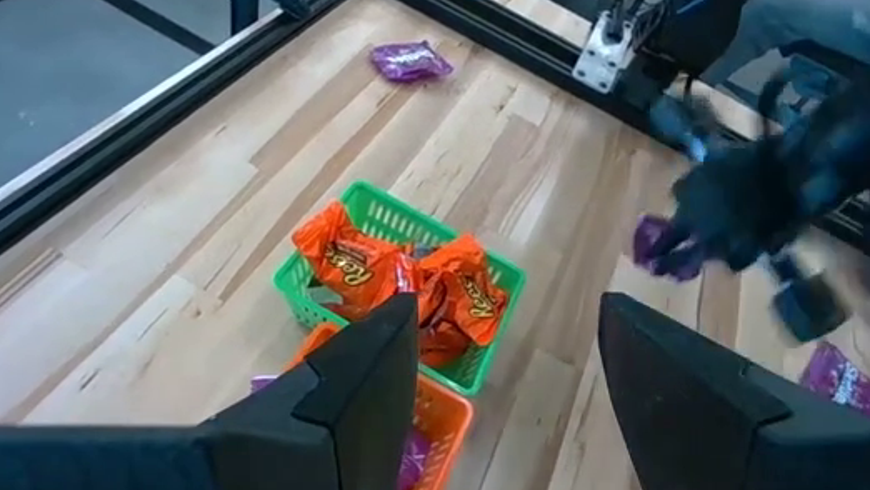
Where is the orange bucket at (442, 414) relative to my fingertips, in my own frame?
left by 2.7 cm; down by 17.7 cm; forward by 18.9 cm
What's the distance from the claw tips to the purple candy packet at (690, 270)?
33.7 cm
Given the gripper's current pointing direction, how far ahead of the fingertips is the orange-red candy packet at (360, 264)?
24.5 cm
Looking at the image, how far left or right of the fingertips is the orange-red candy packet at (360, 264)?
left by 8.4 cm
